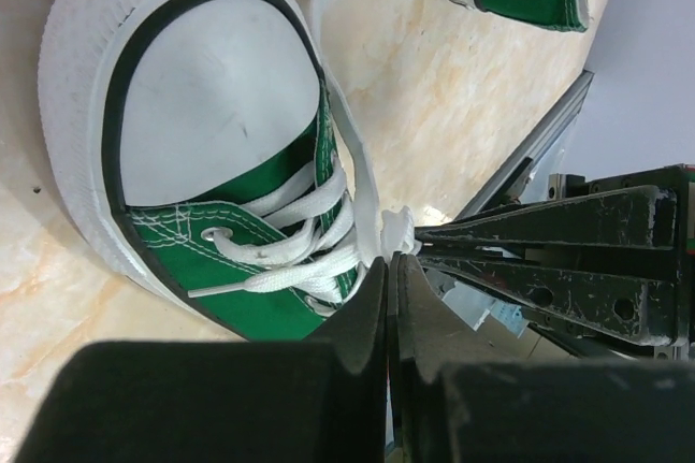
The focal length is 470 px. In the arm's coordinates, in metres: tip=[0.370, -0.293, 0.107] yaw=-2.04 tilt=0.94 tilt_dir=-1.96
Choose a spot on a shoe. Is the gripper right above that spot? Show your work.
Shoe: at (190, 97)
Spot straight below the gripper: (314, 216)
Gap right in the image ≈ -0.023 m
Gap up in the image ≈ 0.057 m
Image right, in the arm's axes = (cos(yaw), sin(yaw)) = (cos(-2.04), sin(-2.04)) = (-0.452, -0.892)
Image up, in the arm's axes = (-sin(yaw), cos(yaw)) = (0.892, -0.452)
Move = gap right × image right + gap up × image up = -0.023 × (-0.452, -0.892) + 0.057 × (0.892, -0.452) = (0.061, -0.005) m
New position = tip + move = (0.370, -0.293) + (0.061, -0.005) = (0.431, -0.298) m
Length of the move = √(0.061² + (-0.005)²) = 0.061 m
Lined up (within 0.02 m)? 0.061 ≥ 0.02, so no
